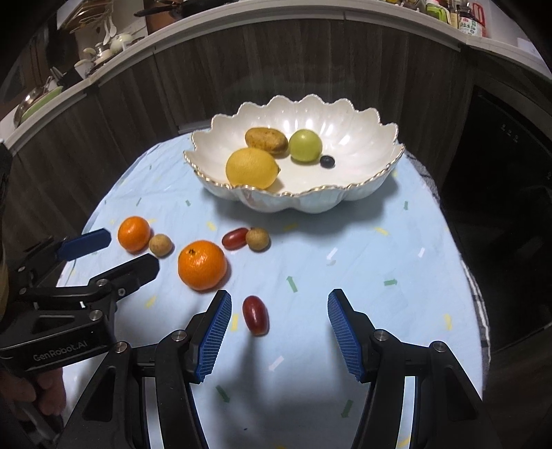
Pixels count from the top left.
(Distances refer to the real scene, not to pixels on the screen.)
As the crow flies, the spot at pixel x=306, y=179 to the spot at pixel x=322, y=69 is 43.0 cm.
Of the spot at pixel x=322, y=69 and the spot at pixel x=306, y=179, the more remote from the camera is the spot at pixel x=322, y=69.
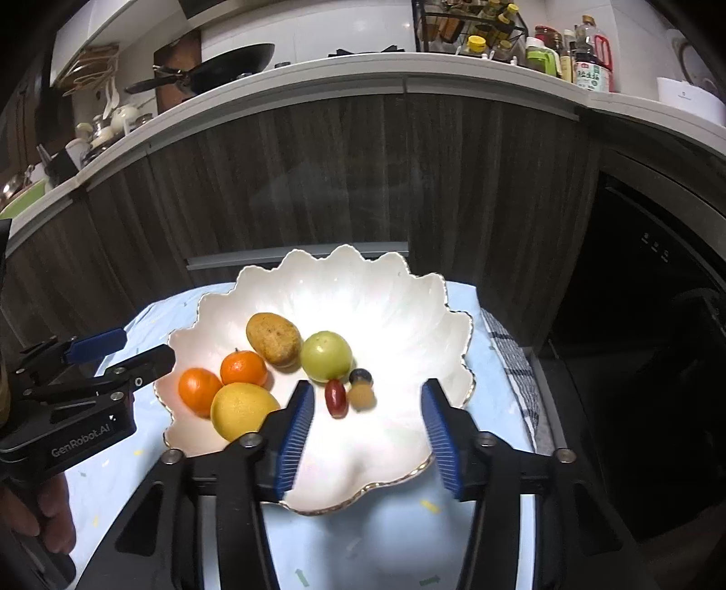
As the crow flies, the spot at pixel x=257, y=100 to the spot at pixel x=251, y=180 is 16.9 cm.
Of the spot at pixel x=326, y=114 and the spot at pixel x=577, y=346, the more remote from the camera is the spot at pixel x=577, y=346.
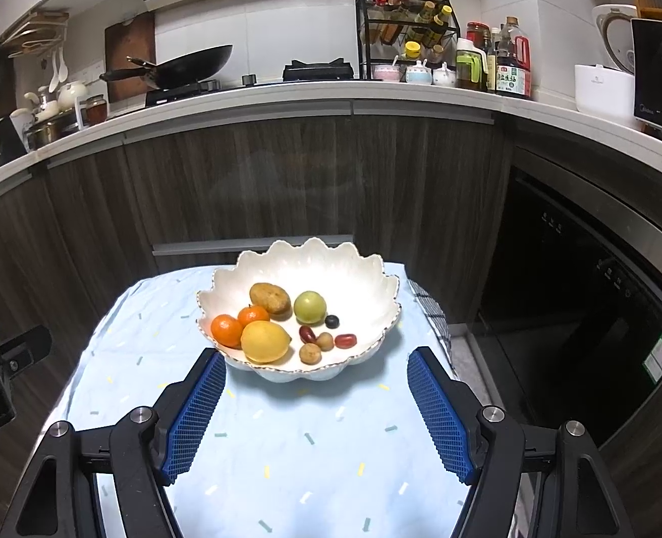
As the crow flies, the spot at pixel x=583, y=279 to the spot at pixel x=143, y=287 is 83.9 cm.
